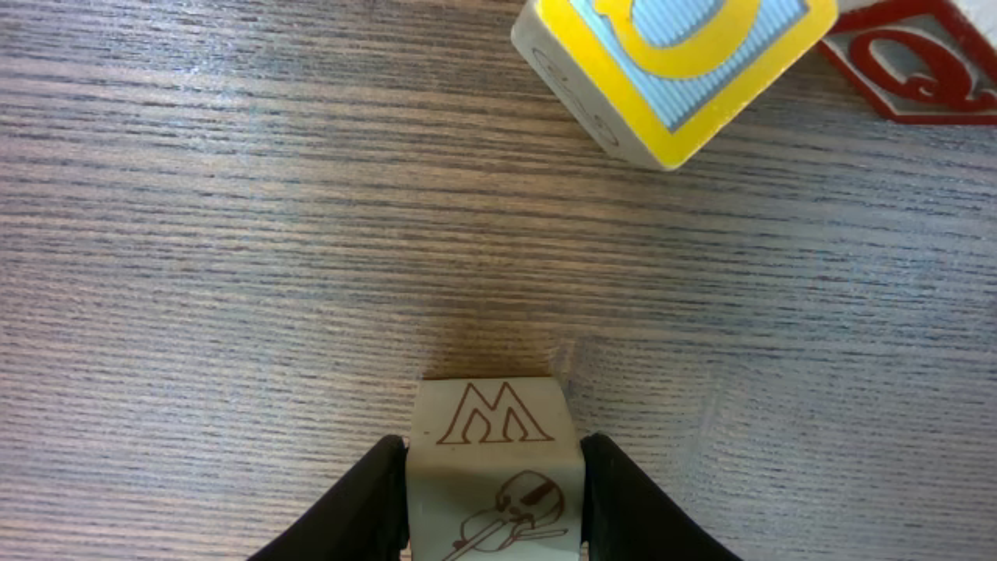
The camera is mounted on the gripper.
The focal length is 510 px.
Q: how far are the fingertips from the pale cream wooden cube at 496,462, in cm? roughly 1.3 cm
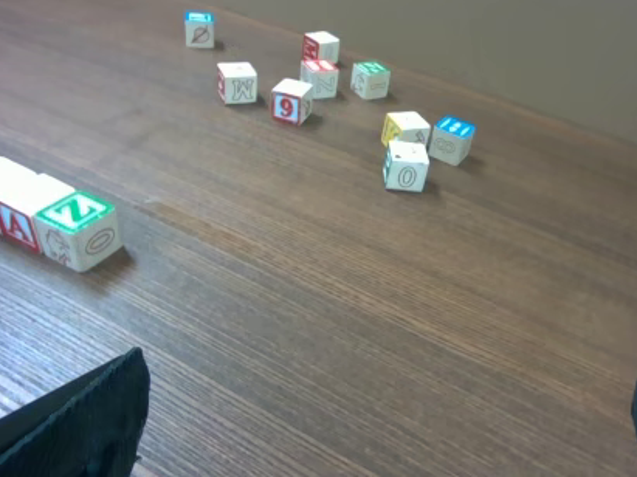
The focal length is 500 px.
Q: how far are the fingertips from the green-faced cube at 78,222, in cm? roughly 24.9 cm
